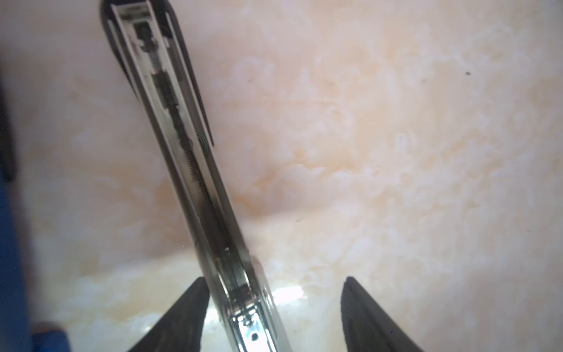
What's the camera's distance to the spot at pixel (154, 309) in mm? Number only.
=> 113
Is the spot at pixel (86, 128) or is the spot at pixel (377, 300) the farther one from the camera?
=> spot at pixel (377, 300)
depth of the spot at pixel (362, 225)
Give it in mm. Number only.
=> 150
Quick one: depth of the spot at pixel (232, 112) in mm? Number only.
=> 117
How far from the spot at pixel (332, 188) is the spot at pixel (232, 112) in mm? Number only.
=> 82
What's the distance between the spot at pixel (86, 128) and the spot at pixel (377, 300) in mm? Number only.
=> 221
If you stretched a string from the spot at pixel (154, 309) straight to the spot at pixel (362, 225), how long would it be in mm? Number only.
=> 145
